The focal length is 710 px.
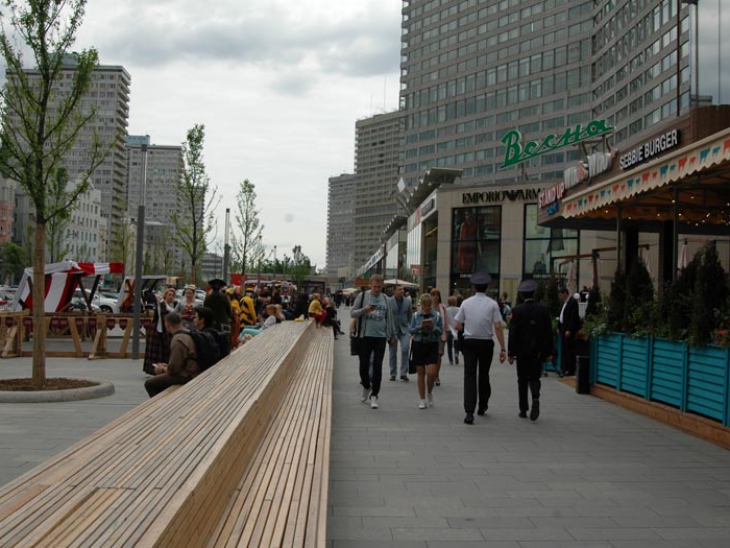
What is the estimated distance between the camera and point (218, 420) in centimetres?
472

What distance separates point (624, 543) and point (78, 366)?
11845mm

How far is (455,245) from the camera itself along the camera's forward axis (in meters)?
46.4

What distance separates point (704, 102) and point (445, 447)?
39.2 ft

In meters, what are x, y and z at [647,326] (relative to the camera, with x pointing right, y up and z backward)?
(3.84, -0.71, -9.71)

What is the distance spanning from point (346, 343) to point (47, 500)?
22130 mm

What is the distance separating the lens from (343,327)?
1470 inches

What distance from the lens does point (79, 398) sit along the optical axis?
9654 mm

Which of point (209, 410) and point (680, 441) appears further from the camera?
point (680, 441)

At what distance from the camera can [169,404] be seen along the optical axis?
5.62 metres

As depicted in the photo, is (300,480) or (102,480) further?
(300,480)

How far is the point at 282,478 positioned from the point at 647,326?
22.4ft

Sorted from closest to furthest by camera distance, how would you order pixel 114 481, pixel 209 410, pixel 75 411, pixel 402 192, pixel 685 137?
pixel 114 481, pixel 209 410, pixel 75 411, pixel 685 137, pixel 402 192

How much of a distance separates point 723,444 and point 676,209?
3883mm

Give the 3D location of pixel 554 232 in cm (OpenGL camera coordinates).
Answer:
(1139, 251, -4288)

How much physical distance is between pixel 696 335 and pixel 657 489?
111 inches

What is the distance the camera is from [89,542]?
247 centimetres

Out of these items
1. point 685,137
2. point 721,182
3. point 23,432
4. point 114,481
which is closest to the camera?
point 114,481

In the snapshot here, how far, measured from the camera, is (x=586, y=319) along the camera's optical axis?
12033mm

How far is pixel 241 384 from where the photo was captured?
259 inches

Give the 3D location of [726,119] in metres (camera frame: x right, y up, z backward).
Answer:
(6.94, 2.97, -13.73)

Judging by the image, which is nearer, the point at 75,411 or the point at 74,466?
the point at 74,466

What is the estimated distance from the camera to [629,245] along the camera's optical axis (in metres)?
16.4
